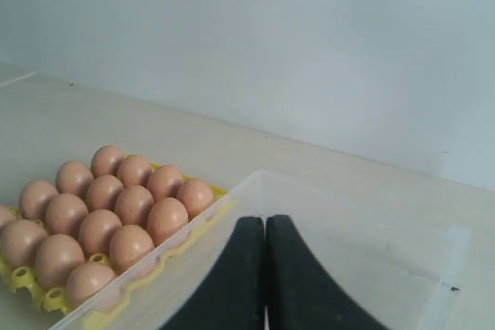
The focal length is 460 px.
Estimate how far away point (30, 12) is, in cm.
96.6
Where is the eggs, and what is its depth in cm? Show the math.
Location: (101, 215)
Edge pixels: (80, 223), (109, 239)
Span in the image = sqrt((109 - 80)^2 + (239 - 223)^2) = 33 px
True span: about 3.4 cm
Depth = focal length * true span / span in the image = 460 * 3.4 / 33 = 47.4 cm
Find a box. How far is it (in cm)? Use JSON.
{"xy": [428, 291], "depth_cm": 47.0}
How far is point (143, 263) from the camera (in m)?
0.419
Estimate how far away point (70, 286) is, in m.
0.402
